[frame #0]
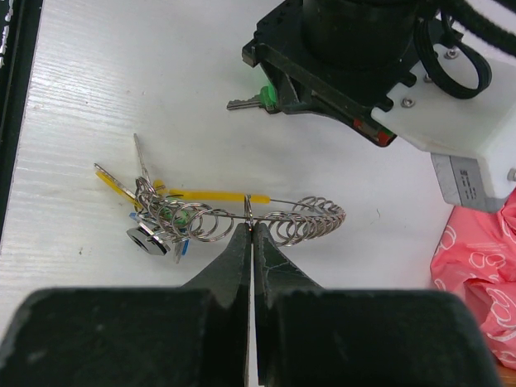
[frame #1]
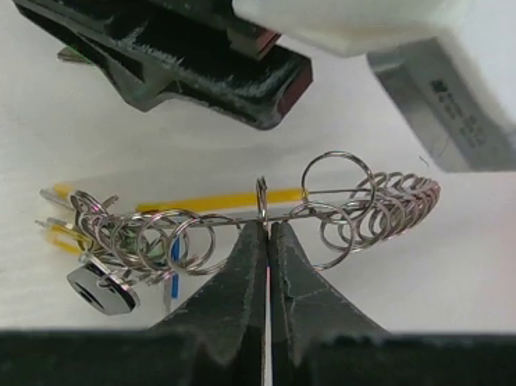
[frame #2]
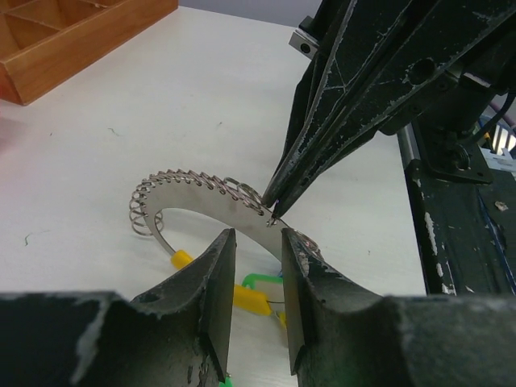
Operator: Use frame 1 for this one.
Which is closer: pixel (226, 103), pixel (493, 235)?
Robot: Pixel (226, 103).
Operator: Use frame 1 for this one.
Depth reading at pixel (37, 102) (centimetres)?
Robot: 24.7 centimeters.
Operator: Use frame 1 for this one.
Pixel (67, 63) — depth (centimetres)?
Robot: 25.4 centimeters.
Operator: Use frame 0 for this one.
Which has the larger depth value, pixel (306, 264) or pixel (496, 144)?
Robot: Pixel (306, 264).
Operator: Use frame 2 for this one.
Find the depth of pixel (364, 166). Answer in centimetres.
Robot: 33.3 centimeters.
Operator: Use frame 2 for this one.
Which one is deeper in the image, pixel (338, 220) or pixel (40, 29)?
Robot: Pixel (40, 29).
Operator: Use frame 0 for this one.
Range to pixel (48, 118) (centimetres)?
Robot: 20.6 centimeters.
